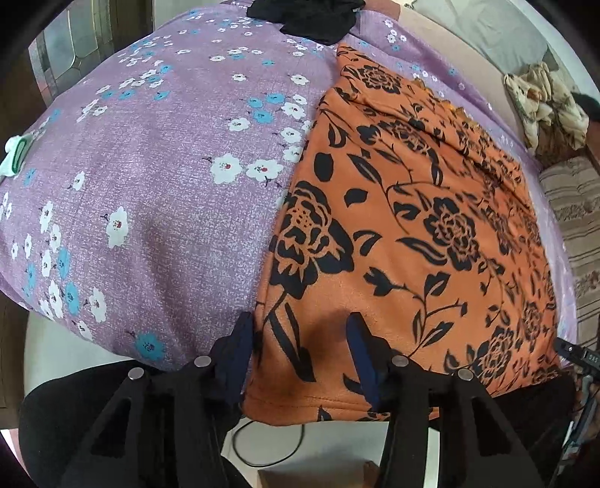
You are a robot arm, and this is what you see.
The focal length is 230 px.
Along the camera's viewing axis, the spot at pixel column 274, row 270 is 0.12 m out.
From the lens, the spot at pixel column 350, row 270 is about 0.13 m away.
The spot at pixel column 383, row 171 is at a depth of 0.17 m.
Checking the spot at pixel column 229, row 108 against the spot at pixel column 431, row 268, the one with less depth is the spot at pixel column 431, row 268.
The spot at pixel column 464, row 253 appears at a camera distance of 0.16 m.
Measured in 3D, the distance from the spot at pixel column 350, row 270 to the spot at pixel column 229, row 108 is 0.18 m.
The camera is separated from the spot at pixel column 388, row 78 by 0.24 m.
